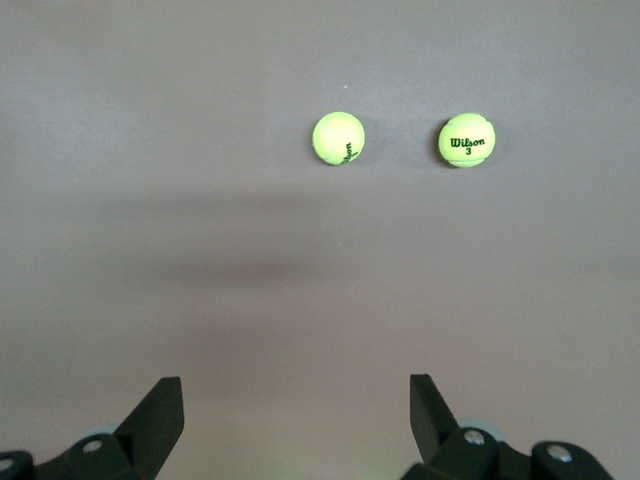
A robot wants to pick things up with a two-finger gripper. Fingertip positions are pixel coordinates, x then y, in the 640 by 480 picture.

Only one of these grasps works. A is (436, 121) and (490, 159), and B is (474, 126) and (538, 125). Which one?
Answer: A

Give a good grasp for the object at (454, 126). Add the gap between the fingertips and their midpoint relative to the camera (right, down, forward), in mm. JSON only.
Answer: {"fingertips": [[464, 106], [465, 174]], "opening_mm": 87, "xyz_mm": [186, -131, 503]}

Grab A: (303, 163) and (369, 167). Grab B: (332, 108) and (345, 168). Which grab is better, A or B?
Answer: B

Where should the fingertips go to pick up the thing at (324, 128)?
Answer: [[306, 133], [370, 144]]

